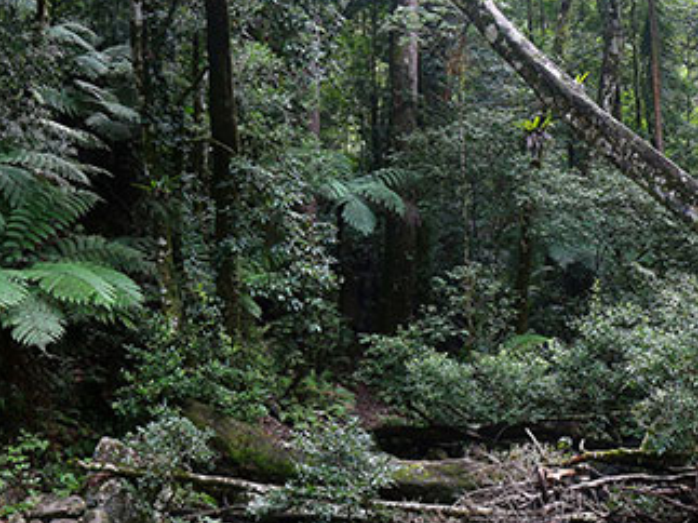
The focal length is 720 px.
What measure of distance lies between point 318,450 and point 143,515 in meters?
1.36

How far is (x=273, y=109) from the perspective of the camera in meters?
8.27

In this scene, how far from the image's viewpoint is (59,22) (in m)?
10.9

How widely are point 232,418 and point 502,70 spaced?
819 centimetres

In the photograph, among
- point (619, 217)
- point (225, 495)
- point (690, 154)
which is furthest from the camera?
point (690, 154)

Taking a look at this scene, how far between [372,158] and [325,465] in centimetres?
1010

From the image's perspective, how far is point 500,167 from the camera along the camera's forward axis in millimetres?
10363

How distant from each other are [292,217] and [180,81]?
9.82ft

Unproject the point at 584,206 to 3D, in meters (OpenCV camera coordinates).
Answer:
(3.20, -0.75, 9.42)

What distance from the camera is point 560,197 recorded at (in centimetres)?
938

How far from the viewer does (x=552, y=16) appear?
15807 millimetres

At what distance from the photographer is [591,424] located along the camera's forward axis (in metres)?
6.70

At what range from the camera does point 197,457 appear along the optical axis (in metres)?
5.72

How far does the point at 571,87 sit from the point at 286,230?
132 inches

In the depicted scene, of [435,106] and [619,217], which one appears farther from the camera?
[435,106]

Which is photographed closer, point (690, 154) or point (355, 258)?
point (690, 154)

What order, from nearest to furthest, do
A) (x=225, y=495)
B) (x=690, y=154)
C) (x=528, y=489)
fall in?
(x=528, y=489) < (x=225, y=495) < (x=690, y=154)

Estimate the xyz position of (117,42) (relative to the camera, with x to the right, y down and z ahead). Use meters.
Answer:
(-3.81, -3.67, 12.42)

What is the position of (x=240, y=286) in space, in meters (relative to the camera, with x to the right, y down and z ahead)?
(-1.18, 0.27, 8.21)

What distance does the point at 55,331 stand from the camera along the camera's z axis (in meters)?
5.77

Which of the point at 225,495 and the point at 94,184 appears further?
the point at 94,184

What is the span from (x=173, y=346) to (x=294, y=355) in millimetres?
2074

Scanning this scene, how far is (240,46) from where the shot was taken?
7.89 metres
